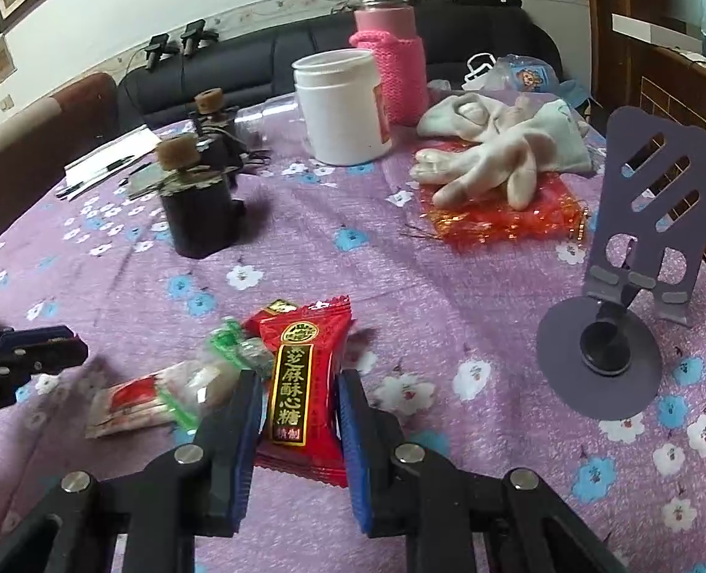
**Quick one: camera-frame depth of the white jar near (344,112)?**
Approx. 12.7 inches

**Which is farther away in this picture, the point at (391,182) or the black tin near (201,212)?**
The point at (391,182)

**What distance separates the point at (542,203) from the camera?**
Approx. 9.8 inches

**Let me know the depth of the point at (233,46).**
Approx. 47.7 inches

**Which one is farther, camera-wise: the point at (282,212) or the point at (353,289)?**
The point at (282,212)

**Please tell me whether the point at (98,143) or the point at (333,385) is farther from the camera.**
The point at (98,143)

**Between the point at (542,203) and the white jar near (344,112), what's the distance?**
Approx. 7.5 inches

